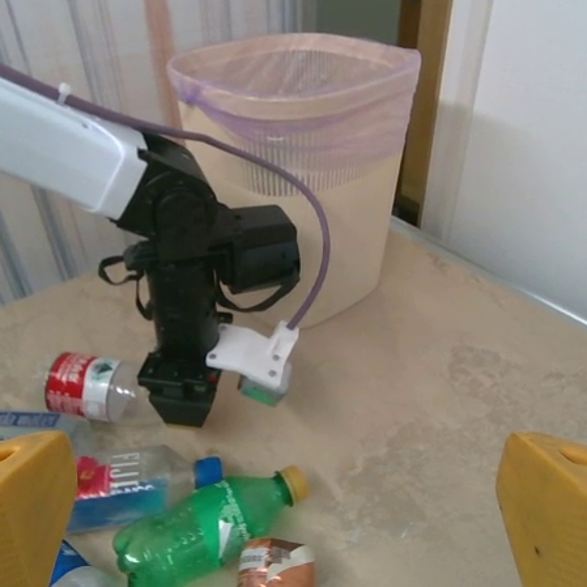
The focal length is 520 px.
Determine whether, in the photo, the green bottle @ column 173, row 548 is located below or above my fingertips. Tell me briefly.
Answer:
The green bottle @ column 173, row 548 appears below the fingertips in the photo.
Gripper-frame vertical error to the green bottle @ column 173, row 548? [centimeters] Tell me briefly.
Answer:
You'd move 29.3 centimetres down.
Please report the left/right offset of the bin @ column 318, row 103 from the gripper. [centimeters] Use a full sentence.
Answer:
The left-right offset of the bin @ column 318, row 103 with respect to the end effector is 2.7 centimetres to the right.
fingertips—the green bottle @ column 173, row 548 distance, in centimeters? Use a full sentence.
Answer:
The green bottle @ column 173, row 548 sits 35.6 centimetres from the gripper's fingertips.
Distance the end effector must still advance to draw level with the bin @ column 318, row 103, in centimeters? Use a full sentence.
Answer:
For the fingertips to be even with the bin @ column 318, row 103, the arm must advance 41.9 centimetres.
